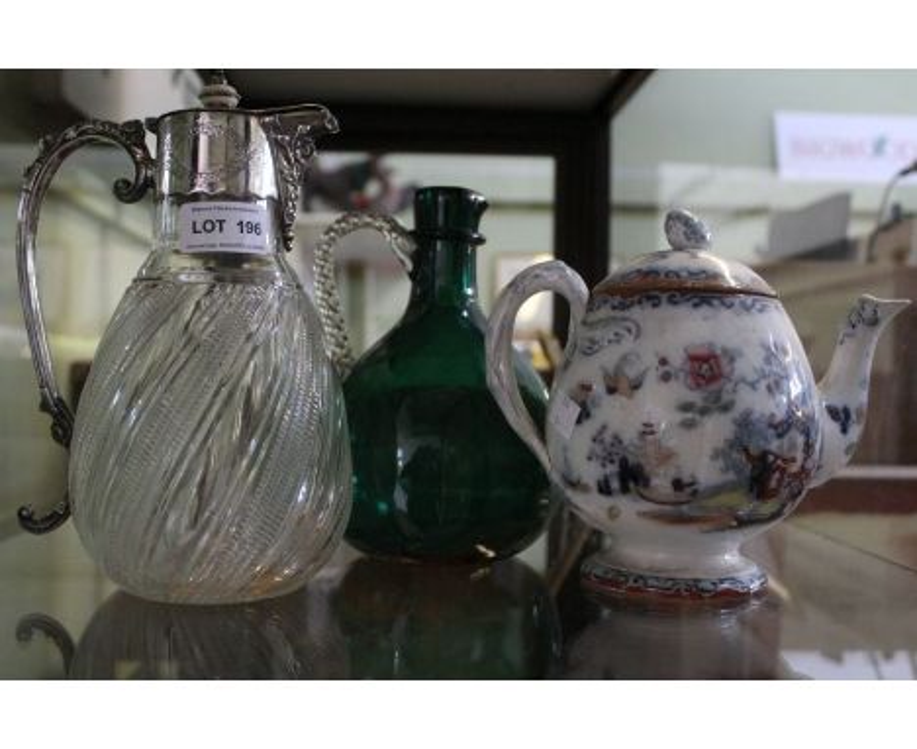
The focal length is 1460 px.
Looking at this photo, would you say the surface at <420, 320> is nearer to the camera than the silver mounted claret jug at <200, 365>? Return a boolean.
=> false
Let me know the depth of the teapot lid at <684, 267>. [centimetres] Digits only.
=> 79.2
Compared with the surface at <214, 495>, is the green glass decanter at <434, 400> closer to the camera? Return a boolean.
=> false
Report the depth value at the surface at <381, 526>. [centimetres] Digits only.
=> 86.4
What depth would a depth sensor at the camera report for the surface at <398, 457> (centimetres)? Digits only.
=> 85.1
